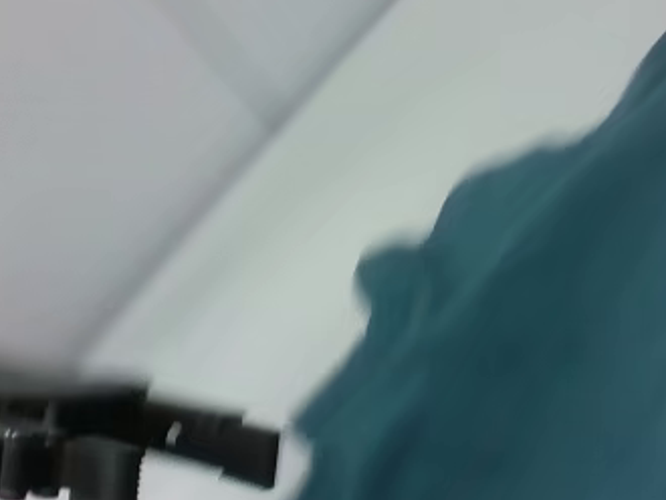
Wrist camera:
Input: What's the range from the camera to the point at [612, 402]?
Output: 16.6 inches from the camera.
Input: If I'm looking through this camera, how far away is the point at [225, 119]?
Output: 32.9 inches.
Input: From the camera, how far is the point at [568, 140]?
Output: Close to 21.9 inches.
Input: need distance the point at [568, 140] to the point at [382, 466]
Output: About 7.1 inches, straight-line.
